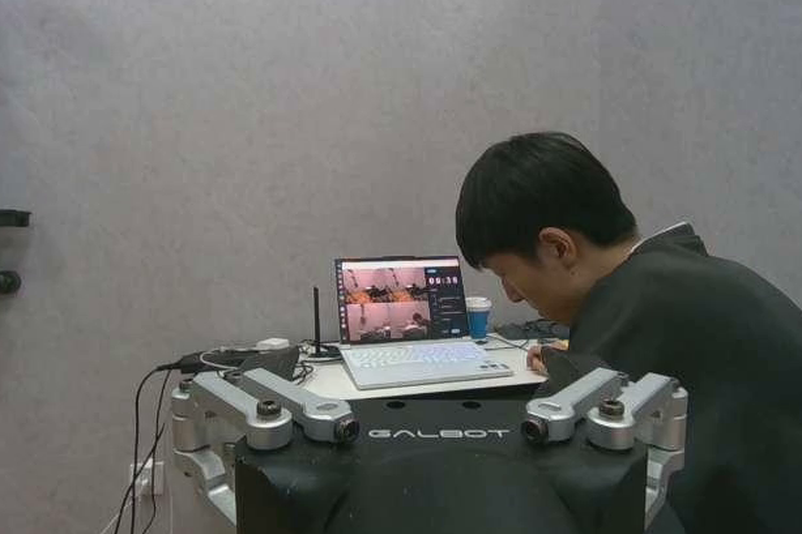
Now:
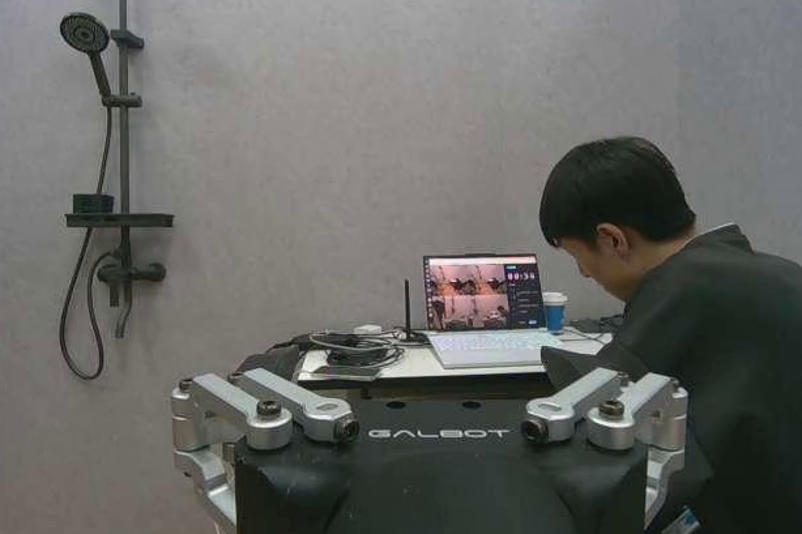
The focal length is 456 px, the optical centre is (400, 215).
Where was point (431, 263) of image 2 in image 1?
[344, 267]
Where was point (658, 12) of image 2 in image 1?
[582, 5]
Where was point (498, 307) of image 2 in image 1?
[414, 315]
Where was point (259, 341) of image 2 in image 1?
[142, 361]
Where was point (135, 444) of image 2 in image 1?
out of view
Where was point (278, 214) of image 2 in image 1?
[165, 212]
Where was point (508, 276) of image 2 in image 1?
[429, 280]
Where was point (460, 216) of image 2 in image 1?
[377, 213]
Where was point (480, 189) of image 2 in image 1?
[398, 185]
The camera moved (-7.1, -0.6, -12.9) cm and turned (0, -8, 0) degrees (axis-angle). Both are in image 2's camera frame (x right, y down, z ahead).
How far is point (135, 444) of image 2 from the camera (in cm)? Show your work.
In image 1: out of view, so can't triangulate
Depth by eye ≈ 131.9 cm
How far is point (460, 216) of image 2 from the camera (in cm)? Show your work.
In image 1: (377, 213)
Lens distortion: small
Corrected for the turn = (377, 213) rotated by (0, 8, 0) degrees = (441, 213)
Disparity in x = 441 − 460 = -19 px
Pixels from centre = 441 − 400 = 41 px
Depth = (focal length × move right − pixels from centre × move ahead) / disparity = (456 × (-7.1) − 41 × (-12.9)) / (-19) = (-3237.6 − (-528.9)) / (-19) = -2708.7 / (-19) = 142.6 cm
